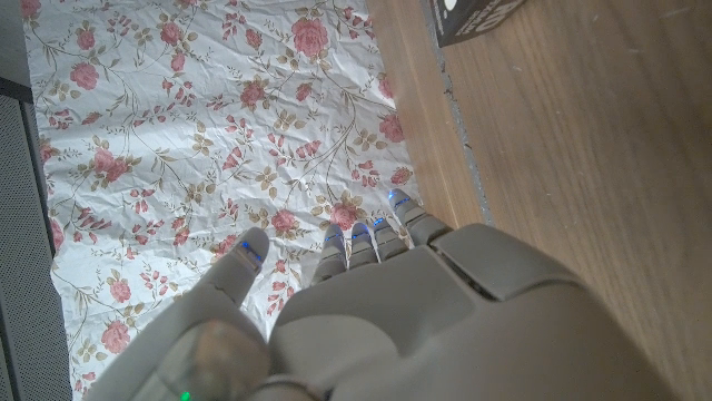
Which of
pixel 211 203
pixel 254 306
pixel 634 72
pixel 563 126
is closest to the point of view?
pixel 634 72

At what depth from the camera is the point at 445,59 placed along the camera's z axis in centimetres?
26.3

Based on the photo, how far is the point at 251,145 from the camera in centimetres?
54.9

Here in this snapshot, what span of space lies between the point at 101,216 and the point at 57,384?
0.61m

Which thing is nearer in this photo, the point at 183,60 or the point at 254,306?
the point at 254,306

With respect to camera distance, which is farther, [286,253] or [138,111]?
[138,111]

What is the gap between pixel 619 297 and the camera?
0.14 meters

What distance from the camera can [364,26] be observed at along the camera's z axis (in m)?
0.56

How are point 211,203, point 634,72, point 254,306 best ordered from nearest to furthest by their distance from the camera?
point 634,72 → point 254,306 → point 211,203

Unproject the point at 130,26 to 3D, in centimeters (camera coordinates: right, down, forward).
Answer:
(-52.2, -39.3, 59.2)

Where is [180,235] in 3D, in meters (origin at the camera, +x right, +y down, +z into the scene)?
(-0.358, 0.057, 0.526)

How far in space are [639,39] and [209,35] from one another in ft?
2.35

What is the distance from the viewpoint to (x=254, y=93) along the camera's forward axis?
565 millimetres

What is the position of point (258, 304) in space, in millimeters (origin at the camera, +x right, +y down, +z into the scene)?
(-182, 179, 495)

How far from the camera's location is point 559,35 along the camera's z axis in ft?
0.44

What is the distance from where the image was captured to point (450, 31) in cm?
15.8

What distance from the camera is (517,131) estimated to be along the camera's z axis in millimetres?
183

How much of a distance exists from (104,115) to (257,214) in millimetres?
446

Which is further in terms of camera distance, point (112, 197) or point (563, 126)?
point (112, 197)

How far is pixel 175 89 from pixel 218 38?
150mm

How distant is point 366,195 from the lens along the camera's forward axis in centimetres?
52.0

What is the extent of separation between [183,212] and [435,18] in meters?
0.57

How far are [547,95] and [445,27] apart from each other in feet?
0.24
